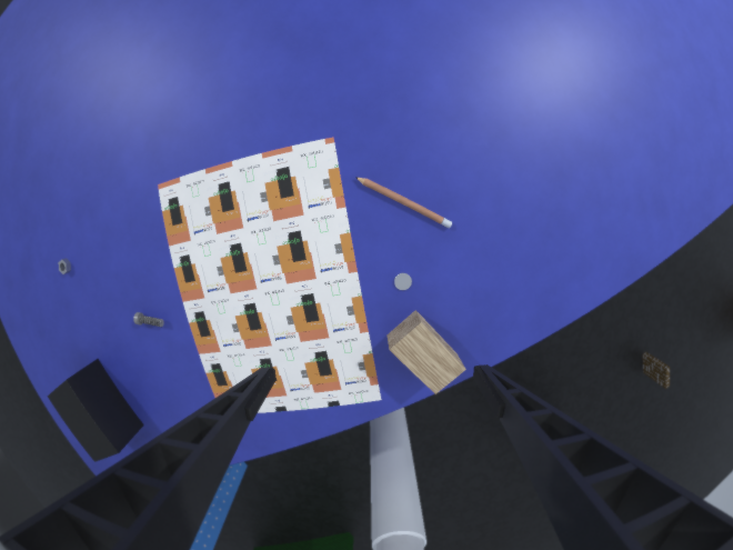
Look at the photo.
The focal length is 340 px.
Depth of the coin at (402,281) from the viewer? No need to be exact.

35 centimetres

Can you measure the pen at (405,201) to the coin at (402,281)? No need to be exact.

8 centimetres

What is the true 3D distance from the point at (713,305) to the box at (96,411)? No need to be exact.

280 centimetres

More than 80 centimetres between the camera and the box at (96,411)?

No

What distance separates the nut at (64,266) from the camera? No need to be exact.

33 centimetres

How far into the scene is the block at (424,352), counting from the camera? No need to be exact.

32 centimetres

